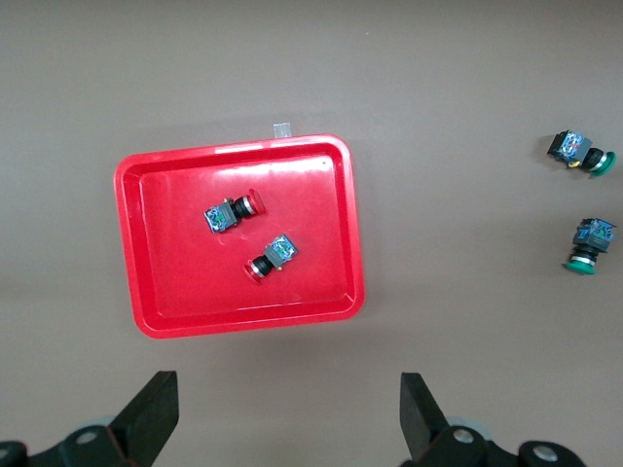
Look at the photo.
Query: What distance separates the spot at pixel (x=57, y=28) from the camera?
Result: roughly 53.3 centimeters
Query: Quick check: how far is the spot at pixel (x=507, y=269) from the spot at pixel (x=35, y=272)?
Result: roughly 71.1 centimeters
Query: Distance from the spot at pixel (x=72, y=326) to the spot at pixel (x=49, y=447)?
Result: roughly 19.8 centimeters
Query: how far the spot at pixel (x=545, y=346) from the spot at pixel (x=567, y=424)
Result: roughly 13.2 centimeters
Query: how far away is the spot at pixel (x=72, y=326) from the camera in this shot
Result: roughly 56.9 centimeters
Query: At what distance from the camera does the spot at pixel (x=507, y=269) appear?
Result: roughly 56.5 centimeters
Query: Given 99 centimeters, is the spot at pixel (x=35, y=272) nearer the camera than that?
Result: yes
